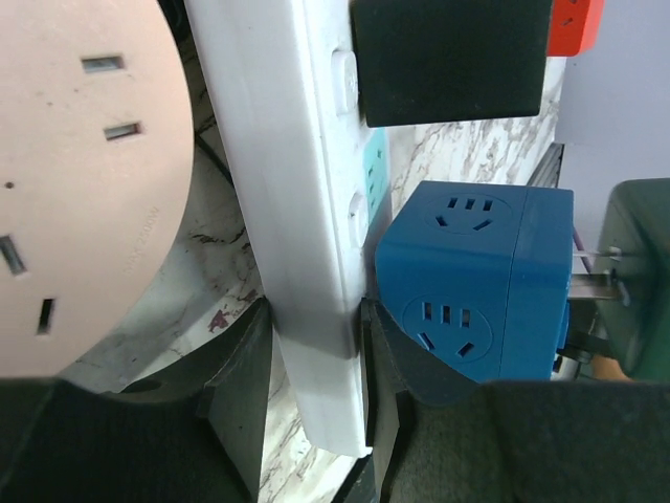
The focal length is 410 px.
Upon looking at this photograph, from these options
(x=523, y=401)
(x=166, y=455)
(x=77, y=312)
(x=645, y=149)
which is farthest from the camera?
(x=645, y=149)

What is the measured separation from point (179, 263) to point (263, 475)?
0.448 ft

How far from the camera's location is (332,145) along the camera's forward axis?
0.341 ft

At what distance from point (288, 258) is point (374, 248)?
0.04m

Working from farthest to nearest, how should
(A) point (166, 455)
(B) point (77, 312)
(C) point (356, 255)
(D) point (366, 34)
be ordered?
(C) point (356, 255) → (D) point (366, 34) → (B) point (77, 312) → (A) point (166, 455)

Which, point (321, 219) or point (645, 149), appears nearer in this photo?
point (321, 219)

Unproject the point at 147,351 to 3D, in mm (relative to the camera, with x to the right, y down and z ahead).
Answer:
(-64, 32, 136)

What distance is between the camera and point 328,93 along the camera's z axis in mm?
98

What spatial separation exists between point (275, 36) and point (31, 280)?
2.73 inches

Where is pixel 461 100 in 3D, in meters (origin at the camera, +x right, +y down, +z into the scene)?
(0.034, -0.043, 0.113)

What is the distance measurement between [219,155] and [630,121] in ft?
2.14

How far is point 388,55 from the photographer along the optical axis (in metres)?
0.11

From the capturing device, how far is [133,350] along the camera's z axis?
0.432ft

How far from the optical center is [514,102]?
0.361 feet

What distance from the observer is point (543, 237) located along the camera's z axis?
0.444 feet

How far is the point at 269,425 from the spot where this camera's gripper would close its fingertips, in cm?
9.2

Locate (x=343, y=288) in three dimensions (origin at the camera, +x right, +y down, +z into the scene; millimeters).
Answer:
(2, 10, 126)

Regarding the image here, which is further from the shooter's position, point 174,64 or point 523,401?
point 174,64

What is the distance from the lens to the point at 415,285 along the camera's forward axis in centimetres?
14.0

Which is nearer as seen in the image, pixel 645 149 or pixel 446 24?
pixel 446 24

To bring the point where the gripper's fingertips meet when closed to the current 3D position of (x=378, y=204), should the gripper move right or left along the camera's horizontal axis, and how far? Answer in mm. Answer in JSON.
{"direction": "right", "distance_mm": 21}

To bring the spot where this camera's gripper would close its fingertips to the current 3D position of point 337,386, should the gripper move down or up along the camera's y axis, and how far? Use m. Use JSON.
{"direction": "down", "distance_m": 0.029}

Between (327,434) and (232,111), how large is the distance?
13.2 cm

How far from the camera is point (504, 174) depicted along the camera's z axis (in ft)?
1.45

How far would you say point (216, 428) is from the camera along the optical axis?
0.235ft

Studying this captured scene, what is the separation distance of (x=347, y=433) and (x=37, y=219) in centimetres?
13.4

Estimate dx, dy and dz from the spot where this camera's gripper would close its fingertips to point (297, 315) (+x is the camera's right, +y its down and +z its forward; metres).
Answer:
(-0.007, 0.001, -0.014)
